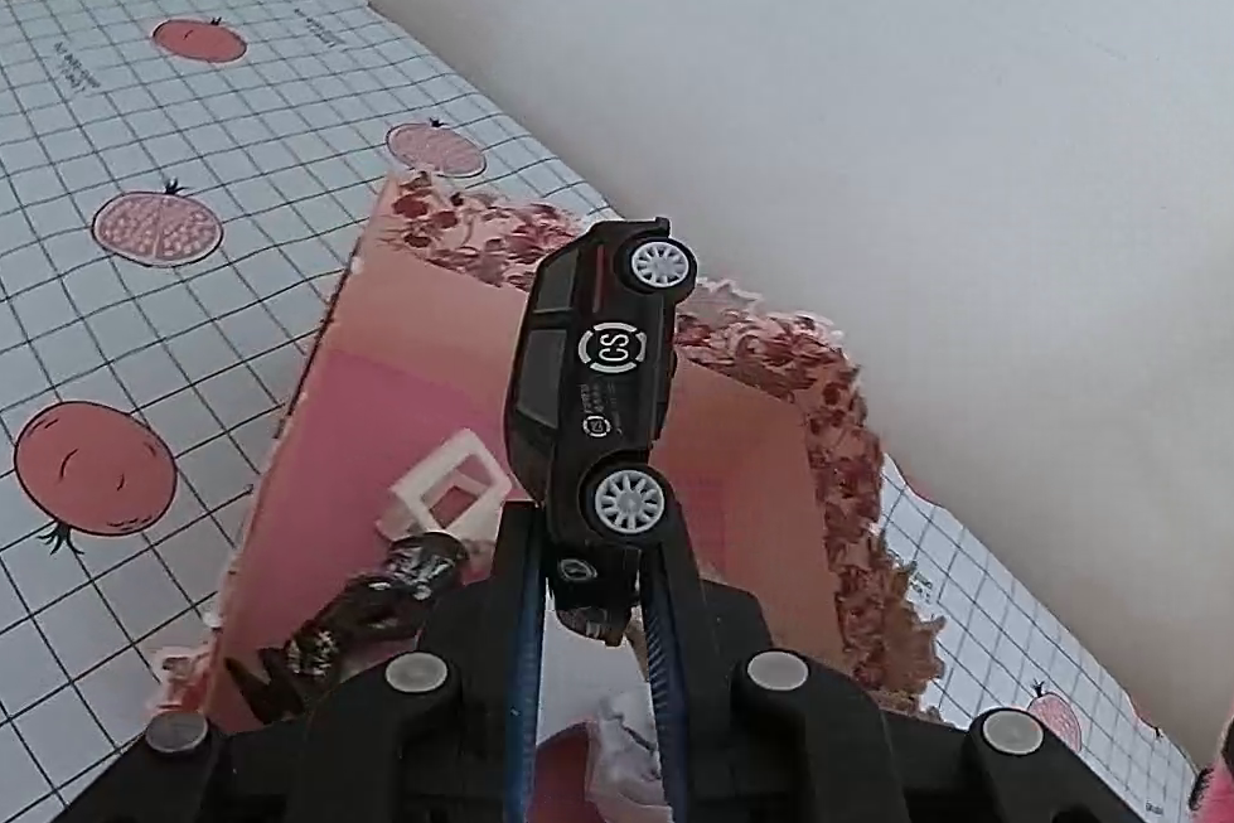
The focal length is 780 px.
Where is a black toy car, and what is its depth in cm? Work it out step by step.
Location: (596, 362)
Endpoints: (573, 625), (613, 222)
Span in pixels = √((613 − 573)² + (625 − 222)²) = 405 px
Real span ≈ 6.3 cm
Distance from the camera = focal length × real span ÷ span in pixels = 780 × 6.3 ÷ 405 = 12.1 cm
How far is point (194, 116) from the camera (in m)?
0.429
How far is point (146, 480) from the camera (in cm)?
27.0
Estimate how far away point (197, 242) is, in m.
0.364
